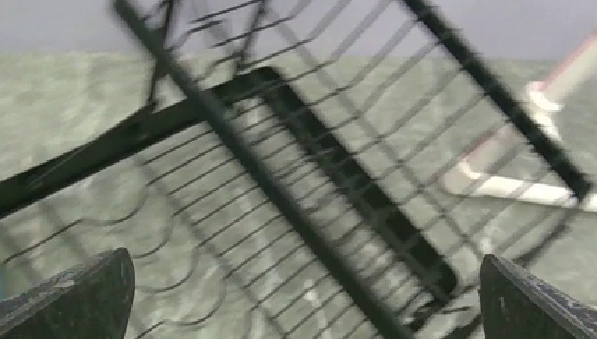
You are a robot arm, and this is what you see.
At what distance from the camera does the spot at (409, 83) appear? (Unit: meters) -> About 0.770 m.
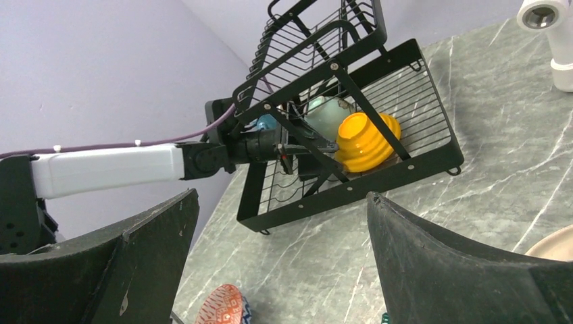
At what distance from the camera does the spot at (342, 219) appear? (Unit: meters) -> About 0.494 m.
